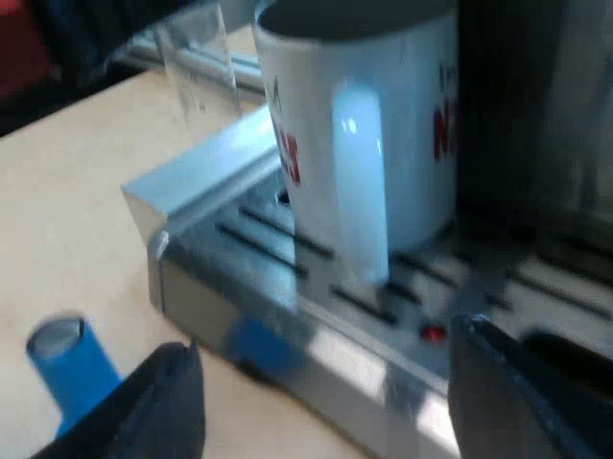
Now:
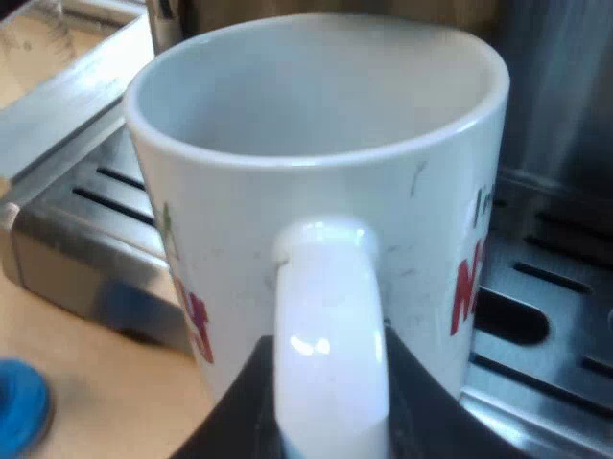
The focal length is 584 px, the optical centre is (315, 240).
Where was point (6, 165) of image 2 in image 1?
[167, 202]
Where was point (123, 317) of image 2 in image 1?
[244, 350]
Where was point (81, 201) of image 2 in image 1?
[224, 237]
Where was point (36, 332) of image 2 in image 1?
hidden
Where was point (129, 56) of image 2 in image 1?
hidden
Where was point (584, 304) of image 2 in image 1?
out of view
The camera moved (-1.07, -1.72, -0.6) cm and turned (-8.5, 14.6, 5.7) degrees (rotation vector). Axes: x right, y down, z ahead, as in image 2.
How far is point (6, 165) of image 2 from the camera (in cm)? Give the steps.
Match in image 1: (167, 202)
Lens distortion: small
Without the rotation = (167, 202) rotated by (8.5, -14.6, -5.7) degrees = (-20, 129)
Parallax in y = 129 - 165 = -36 px
Pixels from centre = 129 - 240 = -111 px
Depth = (focal length · move down - pixels from centre · move ahead) / parallax = (584 · (-1.72) - (-111) · (-0.6)) / (-36) = (-1004.48 - 66.6) / (-36) = -1071.08 / (-36) = 29.8 cm
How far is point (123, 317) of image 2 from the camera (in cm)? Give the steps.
Match in image 1: (244, 350)
Lens distortion: small
Without the rotation = (244, 350) rotated by (8.5, -14.6, -5.7) degrees = (95, 280)
Parallax in y = 280 - 317 = -37 px
Pixels from centre = 280 - 240 = 40 px
Depth = (focal length · move down - pixels from centre · move ahead) / parallax = (584 · (-1.72) - 40 · (-0.6)) / (-37) = (-1004.48 - (-24)) / (-37) = -980.48 / (-37) = 26.5 cm
